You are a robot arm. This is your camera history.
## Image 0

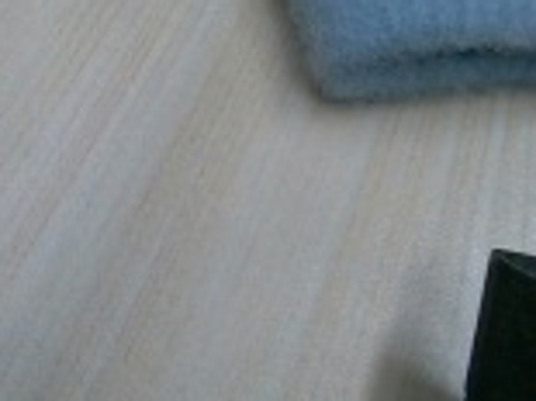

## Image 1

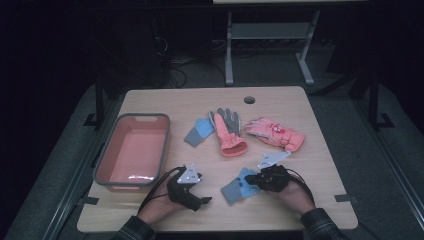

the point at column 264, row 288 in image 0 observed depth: 114 millimetres
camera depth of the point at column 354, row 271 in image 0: 118 millimetres
